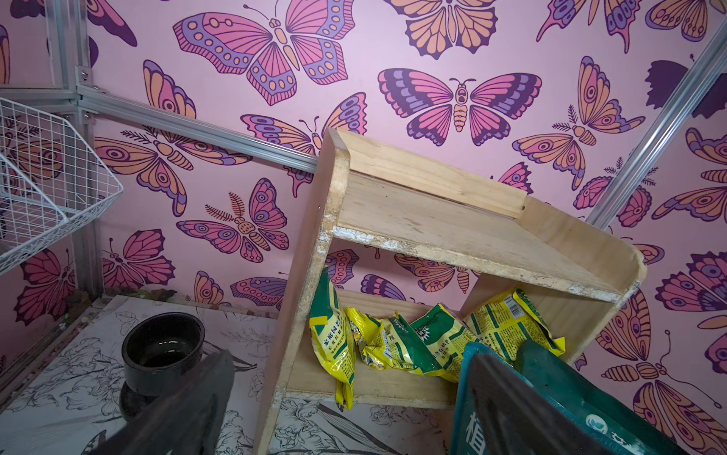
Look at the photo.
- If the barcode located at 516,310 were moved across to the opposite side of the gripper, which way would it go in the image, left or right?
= left
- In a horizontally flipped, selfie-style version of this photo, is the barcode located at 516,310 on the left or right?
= left
